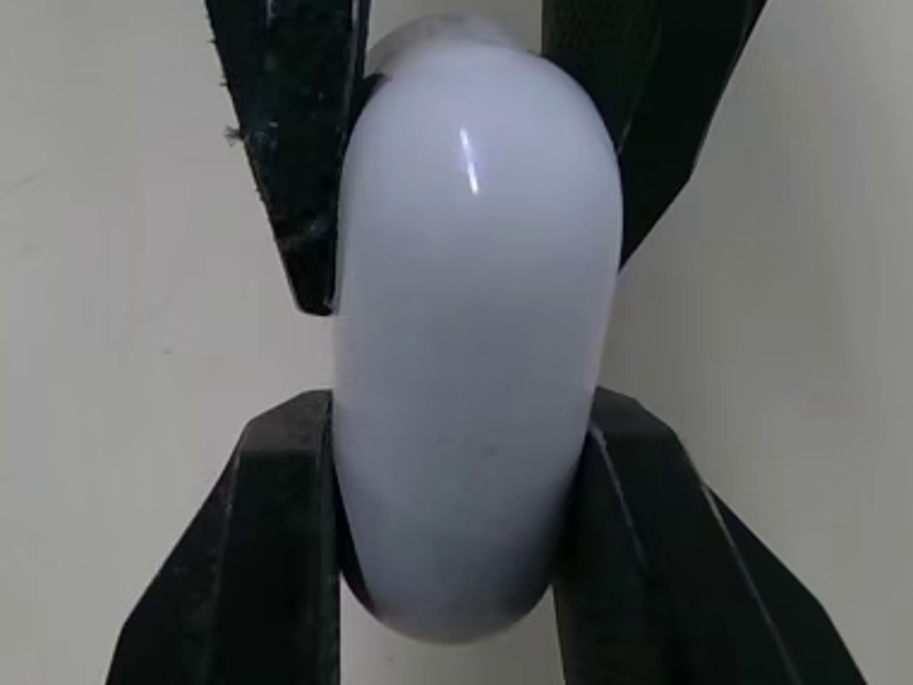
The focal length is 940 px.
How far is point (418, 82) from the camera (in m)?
0.068
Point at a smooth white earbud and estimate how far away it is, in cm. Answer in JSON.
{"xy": [480, 202], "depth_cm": 6.3}
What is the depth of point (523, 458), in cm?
7.1
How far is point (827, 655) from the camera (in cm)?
6.4
